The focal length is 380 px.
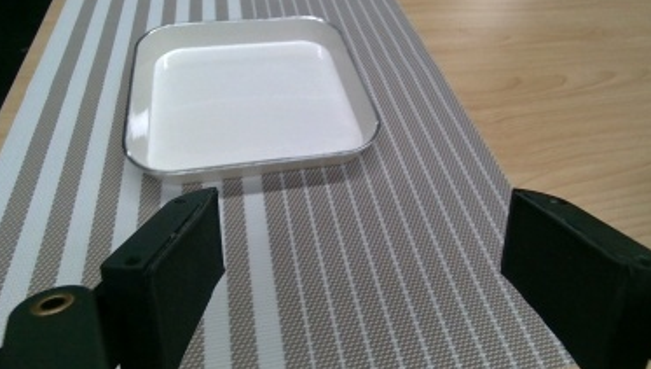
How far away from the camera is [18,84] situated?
0.263 m

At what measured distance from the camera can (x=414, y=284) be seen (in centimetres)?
18.9

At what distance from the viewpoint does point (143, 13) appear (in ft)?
1.080

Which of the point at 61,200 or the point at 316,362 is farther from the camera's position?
the point at 61,200

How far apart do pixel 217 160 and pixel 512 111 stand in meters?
0.215

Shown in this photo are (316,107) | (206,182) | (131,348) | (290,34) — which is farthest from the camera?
(290,34)

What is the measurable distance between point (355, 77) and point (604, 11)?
318mm

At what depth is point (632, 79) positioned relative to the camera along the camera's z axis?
1.043 ft

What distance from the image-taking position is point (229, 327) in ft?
0.561

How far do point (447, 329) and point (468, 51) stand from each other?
0.245 metres

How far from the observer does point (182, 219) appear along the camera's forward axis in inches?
2.97

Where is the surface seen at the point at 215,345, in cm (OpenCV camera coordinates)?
(-4.8, 7.1, 16.6)

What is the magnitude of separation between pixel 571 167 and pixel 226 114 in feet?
0.768

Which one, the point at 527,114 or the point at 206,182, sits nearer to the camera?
the point at 206,182

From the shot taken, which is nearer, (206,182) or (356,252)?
(356,252)

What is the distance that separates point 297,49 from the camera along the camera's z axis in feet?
0.999

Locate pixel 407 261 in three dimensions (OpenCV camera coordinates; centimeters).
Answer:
(4.3, 4.0, 19.7)

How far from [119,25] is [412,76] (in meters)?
0.245

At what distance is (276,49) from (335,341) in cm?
22.7

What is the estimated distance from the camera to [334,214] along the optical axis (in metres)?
0.213

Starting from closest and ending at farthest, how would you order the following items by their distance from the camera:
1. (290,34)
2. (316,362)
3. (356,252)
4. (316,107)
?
(316,362), (356,252), (316,107), (290,34)

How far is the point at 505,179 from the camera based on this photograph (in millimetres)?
237

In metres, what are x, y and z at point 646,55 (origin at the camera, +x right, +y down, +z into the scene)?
(0.295, -0.119, 0.343)
